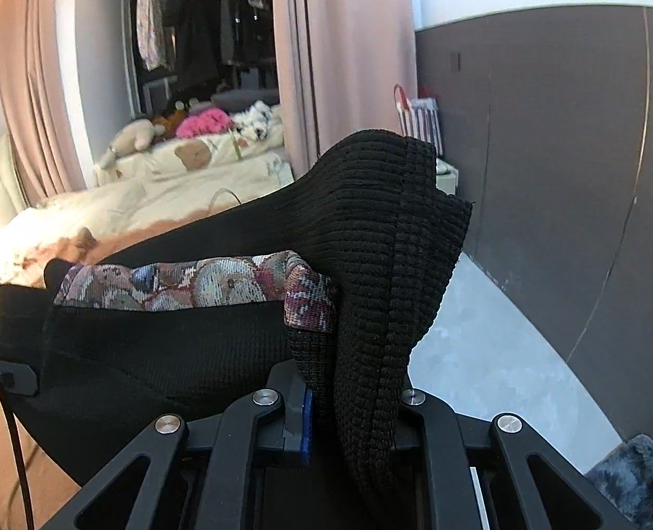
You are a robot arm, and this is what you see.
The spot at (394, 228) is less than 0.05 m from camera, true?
No
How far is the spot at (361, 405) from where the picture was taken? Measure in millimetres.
74 mm
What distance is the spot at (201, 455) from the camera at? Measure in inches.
3 in
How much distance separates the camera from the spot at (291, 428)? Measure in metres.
0.07 m
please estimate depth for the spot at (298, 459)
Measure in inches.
3 in
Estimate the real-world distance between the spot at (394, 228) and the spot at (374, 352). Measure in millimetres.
32 mm
